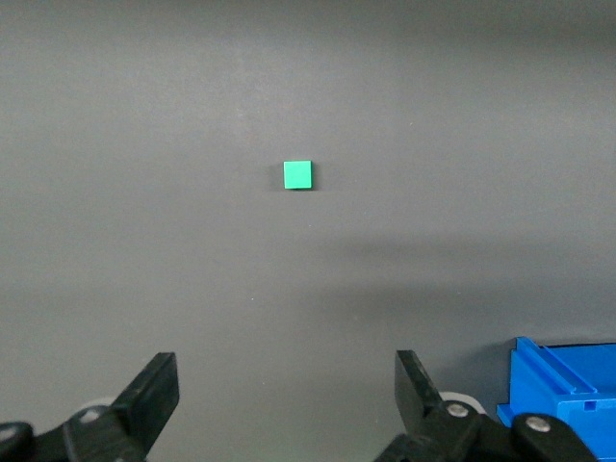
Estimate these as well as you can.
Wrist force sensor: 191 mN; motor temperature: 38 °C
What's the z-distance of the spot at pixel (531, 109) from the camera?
Roughly 497 millimetres
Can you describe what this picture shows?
A small green cube sits on a plain grey surface, with black gripper fingers along the bottom edge and part of a blue plastic bin at the lower right.
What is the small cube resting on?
A plain grey surface
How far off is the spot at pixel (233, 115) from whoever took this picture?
Roughly 510 millimetres
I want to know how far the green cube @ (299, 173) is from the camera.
Roughly 495 millimetres
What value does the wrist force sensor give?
The wrist force sensor reads 191 mN.
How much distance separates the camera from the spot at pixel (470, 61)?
Roughly 486 millimetres
